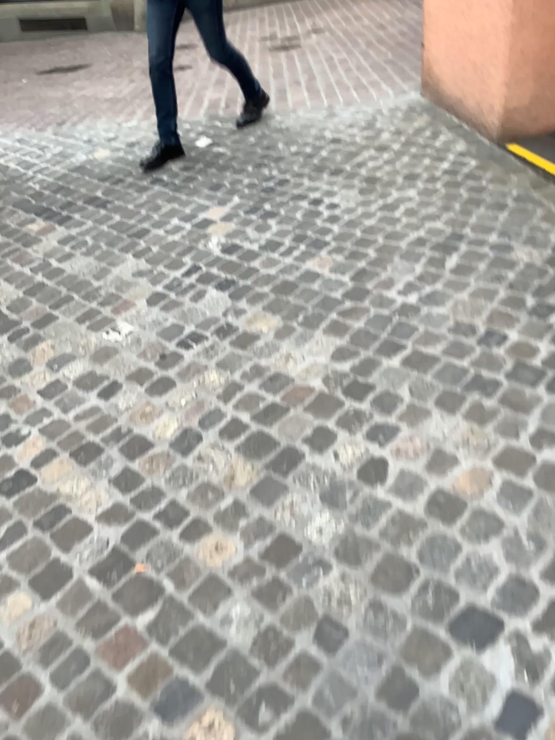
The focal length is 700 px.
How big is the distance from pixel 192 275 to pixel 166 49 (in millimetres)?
1682

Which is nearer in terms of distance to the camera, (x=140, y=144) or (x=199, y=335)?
(x=199, y=335)

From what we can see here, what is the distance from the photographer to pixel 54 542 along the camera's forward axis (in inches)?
71.0

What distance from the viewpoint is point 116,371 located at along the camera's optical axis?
2333 mm

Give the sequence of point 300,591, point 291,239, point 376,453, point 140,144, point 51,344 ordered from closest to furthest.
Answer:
point 300,591 < point 376,453 < point 51,344 < point 291,239 < point 140,144

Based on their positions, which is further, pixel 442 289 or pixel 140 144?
pixel 140 144

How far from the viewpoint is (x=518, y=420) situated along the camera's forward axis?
185 centimetres

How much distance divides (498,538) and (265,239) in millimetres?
1634

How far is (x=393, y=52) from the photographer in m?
4.62

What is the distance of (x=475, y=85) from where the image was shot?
3382mm

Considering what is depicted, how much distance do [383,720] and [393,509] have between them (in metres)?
0.50

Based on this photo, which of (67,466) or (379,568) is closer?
(379,568)

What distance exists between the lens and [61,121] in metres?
4.44

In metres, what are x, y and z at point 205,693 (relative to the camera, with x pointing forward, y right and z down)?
(1.43, -0.15, 0.66)

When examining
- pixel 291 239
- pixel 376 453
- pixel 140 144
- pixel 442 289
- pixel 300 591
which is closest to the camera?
pixel 300 591

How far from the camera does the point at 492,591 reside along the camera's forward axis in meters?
1.49

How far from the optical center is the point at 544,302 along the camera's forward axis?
221 centimetres

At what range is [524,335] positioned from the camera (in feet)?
6.90

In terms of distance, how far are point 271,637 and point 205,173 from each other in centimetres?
248

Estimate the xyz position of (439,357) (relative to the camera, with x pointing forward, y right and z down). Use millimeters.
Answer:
(2100, 490, -36)

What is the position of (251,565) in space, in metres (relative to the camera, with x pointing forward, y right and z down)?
(1.65, -0.06, 0.46)

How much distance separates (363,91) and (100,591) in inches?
132

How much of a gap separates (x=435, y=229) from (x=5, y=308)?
1717 millimetres
